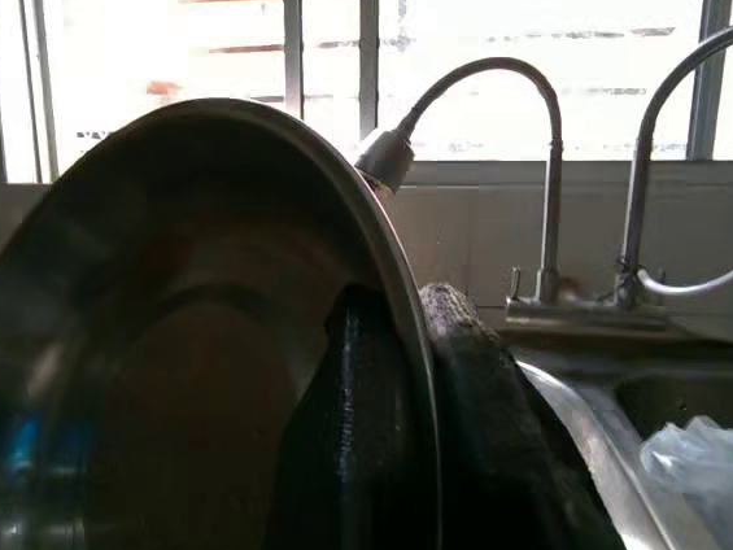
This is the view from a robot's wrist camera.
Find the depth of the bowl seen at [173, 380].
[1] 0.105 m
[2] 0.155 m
2
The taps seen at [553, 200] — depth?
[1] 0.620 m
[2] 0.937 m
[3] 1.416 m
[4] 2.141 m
1
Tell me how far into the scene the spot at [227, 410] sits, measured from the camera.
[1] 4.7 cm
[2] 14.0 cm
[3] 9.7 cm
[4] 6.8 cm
2
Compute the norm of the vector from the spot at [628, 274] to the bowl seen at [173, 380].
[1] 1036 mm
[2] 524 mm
2
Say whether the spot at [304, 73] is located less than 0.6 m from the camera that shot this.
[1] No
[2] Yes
1
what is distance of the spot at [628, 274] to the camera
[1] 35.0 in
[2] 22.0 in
2
